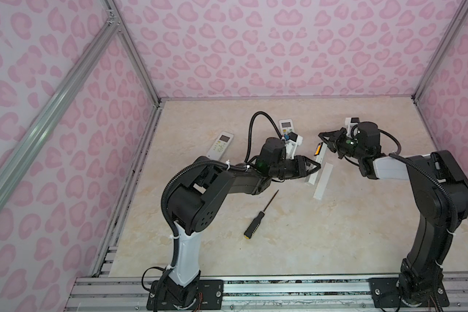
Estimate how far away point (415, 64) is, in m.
1.15
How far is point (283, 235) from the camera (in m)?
0.86
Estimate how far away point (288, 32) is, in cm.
102.8
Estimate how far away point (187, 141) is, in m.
1.08
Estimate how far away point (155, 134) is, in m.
1.12
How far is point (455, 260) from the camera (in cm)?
81.9
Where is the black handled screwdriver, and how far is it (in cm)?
(254, 225), 85.4 cm
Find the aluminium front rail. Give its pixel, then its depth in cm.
(88, 296), 75.8 cm
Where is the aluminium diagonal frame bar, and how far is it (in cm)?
(84, 62), 77.5 cm
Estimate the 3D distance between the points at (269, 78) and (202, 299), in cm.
81.8
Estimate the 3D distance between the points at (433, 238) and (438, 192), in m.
0.12
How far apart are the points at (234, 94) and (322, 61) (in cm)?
42.0
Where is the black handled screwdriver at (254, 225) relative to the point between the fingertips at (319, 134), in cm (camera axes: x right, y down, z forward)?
-22.3, 27.8, -12.8
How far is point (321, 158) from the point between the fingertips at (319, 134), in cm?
10.5
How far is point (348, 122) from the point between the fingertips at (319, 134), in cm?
10.9
